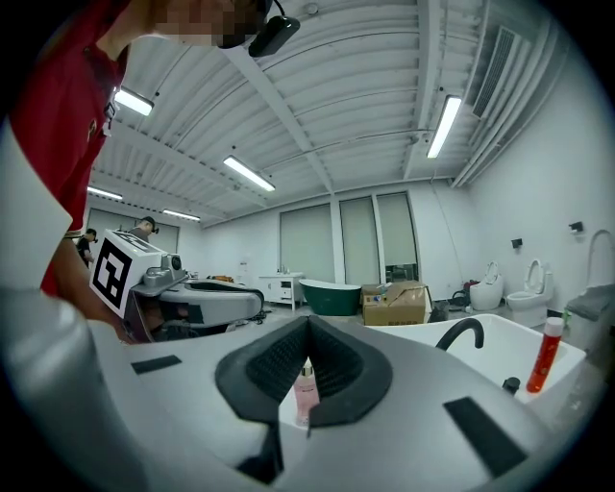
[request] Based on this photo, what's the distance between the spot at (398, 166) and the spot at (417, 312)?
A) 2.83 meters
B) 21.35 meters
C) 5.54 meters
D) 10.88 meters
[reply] A
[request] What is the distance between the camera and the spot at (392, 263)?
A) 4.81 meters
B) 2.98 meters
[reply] B
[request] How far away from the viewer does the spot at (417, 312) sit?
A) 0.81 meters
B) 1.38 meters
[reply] B
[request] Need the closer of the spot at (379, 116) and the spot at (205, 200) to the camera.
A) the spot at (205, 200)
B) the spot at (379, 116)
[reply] B
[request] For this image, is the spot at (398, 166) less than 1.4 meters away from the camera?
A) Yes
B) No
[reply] B
